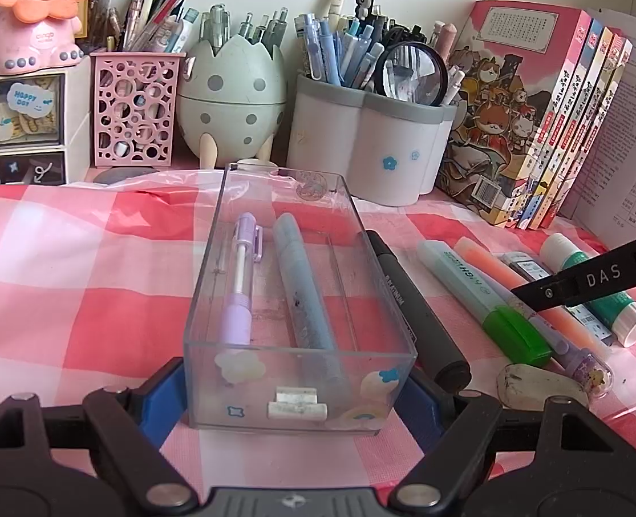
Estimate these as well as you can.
Question: which one closer to camera, the spot at pixel 311,122 or the spot at pixel 57,249? Return JSON.
Answer: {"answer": "spot at pixel 57,249"}

Question: Which lies at a shorter distance from the camera: the spot at pixel 460,455 or the spot at pixel 295,166? Return JSON.
Answer: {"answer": "spot at pixel 460,455"}

Question: Let me know the depth of the spot at pixel 569,476. I need it in m. Return JSON.
Answer: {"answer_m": 0.06}

Question: Depth estimate for the spot at pixel 303,505, please. I need it in m. Return JSON.
Answer: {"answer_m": 0.06}

Question: the depth at the spot at pixel 298,59, in m? Return JSON.
Answer: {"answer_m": 0.34}

